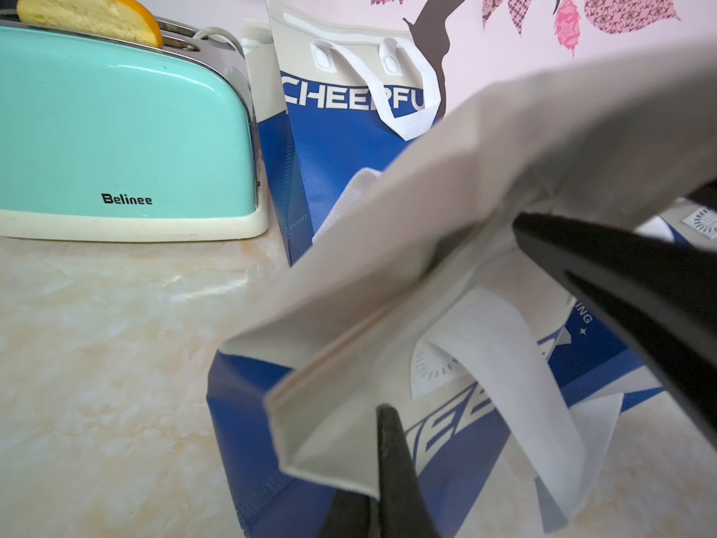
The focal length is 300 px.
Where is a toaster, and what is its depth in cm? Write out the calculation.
Pixel: (92, 126)
Edges: (101, 241), (106, 37)
Size in pixels = sqrt((106 - 101)^2 + (241 - 37)^2) = 204 px
Physical size: about 18.8 cm
Depth = focal length * physical size / size in pixels = 300 * 18.8 / 204 = 27.6 cm
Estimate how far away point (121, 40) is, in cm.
26.2
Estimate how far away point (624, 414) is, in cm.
33.0
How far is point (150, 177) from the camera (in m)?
0.309
